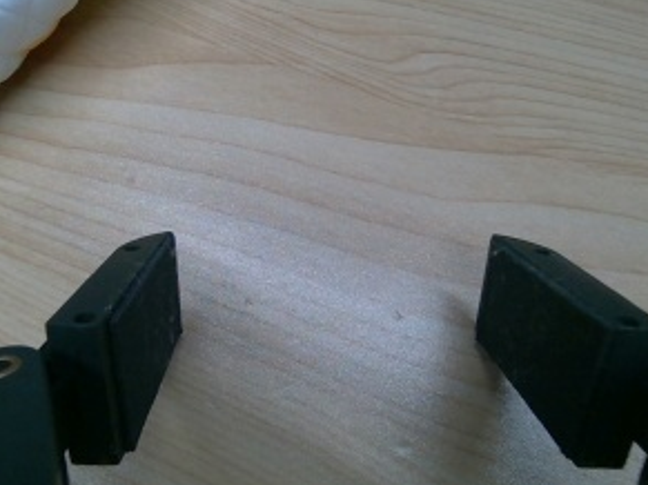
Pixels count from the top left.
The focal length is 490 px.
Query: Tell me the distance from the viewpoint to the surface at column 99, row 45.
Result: Around 14.4 centimeters
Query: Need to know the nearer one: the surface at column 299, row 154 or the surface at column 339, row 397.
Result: The surface at column 339, row 397
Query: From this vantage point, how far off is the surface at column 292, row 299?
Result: Around 10.9 centimeters
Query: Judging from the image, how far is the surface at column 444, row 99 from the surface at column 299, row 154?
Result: Around 4.6 centimeters
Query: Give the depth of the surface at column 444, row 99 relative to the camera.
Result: Around 14.1 centimeters
